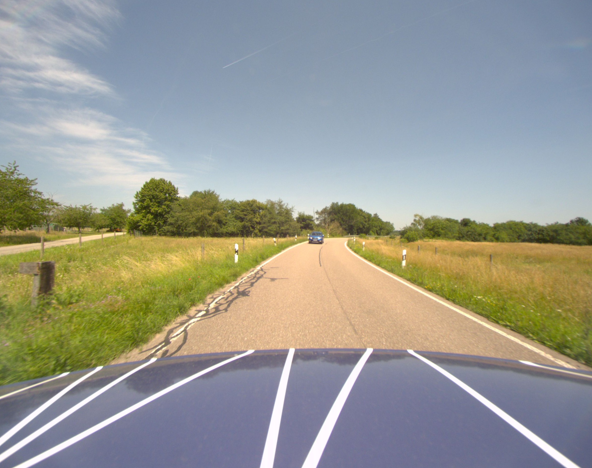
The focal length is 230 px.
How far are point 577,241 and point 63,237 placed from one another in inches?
5103

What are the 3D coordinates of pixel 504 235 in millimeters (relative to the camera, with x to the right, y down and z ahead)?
(71395, 520, 80212)

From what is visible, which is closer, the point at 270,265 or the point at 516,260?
the point at 270,265

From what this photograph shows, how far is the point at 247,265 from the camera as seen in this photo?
10231mm

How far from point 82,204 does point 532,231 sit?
12843 cm

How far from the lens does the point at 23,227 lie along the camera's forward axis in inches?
842

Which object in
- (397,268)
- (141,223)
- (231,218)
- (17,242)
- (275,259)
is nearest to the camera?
(397,268)

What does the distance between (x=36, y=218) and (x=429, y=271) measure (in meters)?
34.8

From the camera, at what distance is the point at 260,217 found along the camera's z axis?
5670 cm

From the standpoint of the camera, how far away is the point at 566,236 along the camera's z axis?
7537 cm

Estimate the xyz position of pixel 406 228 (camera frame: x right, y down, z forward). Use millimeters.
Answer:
(36219, -1962, 76789)

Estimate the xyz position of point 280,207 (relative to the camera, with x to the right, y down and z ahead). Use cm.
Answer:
(-434, -709, 6043)

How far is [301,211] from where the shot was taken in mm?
69257

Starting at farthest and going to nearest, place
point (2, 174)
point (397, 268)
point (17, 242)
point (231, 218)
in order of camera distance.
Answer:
point (231, 218) → point (2, 174) → point (17, 242) → point (397, 268)

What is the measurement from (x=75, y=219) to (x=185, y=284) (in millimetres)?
52691

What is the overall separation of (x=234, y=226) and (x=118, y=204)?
5407cm

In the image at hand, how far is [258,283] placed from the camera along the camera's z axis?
755cm

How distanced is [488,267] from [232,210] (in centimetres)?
5169

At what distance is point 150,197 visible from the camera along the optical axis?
45760mm

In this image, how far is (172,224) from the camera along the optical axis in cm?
4758

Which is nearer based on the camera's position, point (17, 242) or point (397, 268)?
point (397, 268)

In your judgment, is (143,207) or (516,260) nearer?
(516,260)

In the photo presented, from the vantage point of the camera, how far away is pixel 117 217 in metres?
65.9
